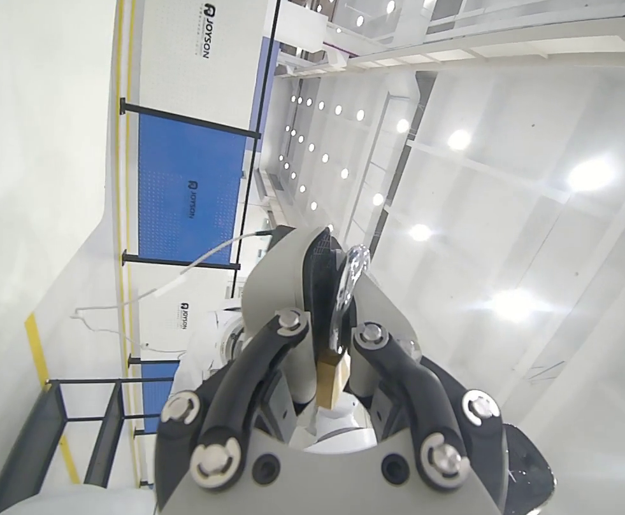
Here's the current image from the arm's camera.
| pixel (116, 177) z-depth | 2.85 m |
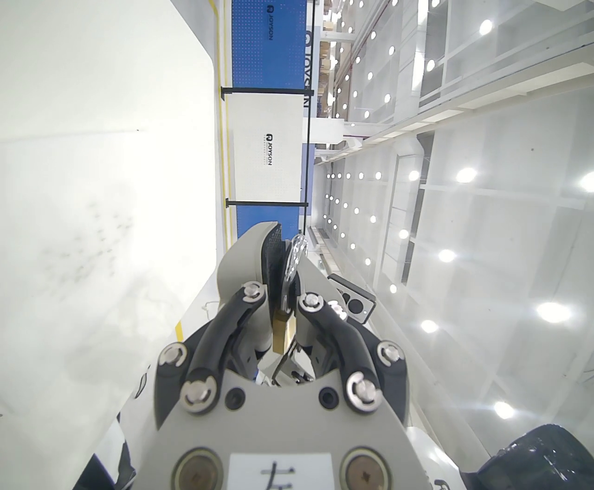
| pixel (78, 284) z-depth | 0.22 m |
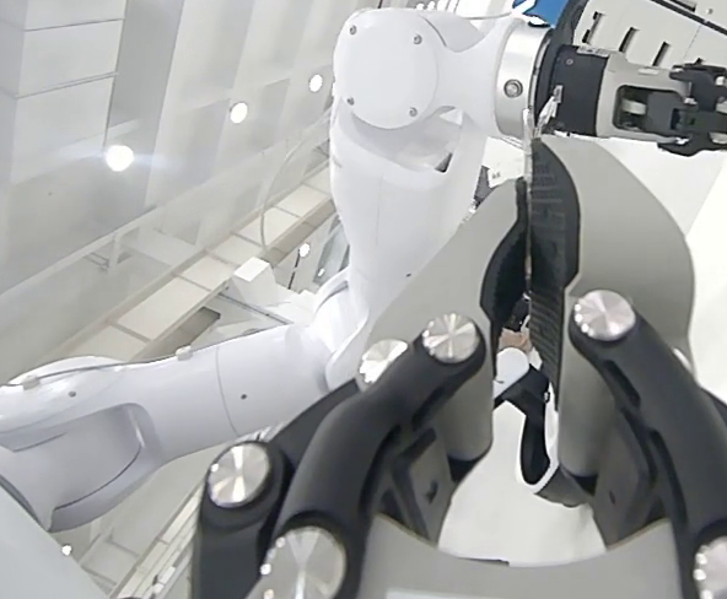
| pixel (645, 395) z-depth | 0.08 m |
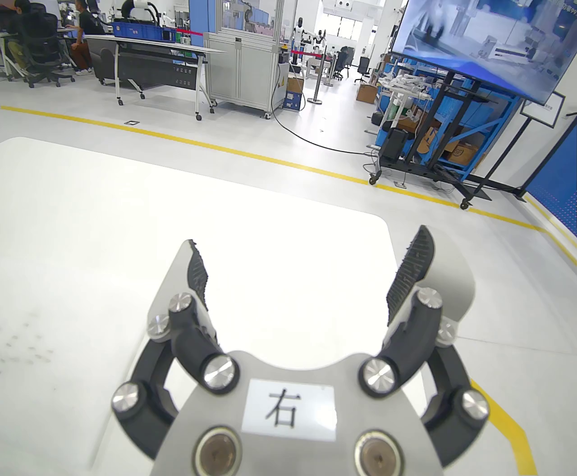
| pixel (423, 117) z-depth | 2.60 m |
